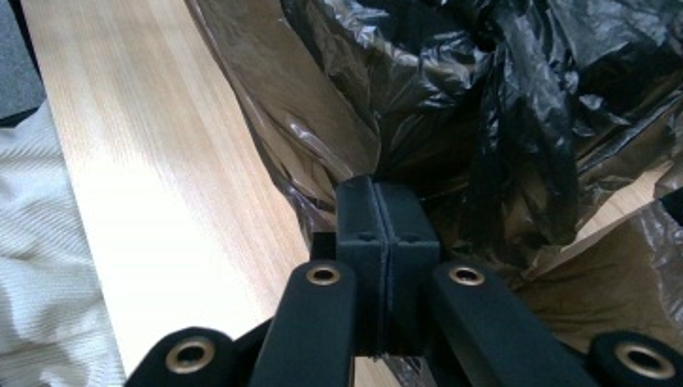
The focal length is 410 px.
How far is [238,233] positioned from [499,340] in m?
0.174

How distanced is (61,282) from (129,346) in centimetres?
10.1

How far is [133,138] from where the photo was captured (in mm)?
238

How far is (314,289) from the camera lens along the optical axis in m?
0.066

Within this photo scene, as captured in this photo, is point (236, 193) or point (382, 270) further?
point (236, 193)

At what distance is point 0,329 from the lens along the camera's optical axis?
0.770 ft

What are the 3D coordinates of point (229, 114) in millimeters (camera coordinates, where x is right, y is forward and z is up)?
(-68, 244, 48)

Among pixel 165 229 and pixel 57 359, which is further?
pixel 57 359

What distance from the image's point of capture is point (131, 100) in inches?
9.81

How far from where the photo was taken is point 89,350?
0.244 m

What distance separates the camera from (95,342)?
0.807ft

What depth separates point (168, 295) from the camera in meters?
0.200

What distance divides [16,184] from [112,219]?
0.106 metres

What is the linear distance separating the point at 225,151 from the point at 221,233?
49 millimetres

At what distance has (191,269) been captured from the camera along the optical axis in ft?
0.675

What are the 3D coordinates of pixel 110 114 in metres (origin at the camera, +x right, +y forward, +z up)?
(-0.142, 0.246, 0.049)
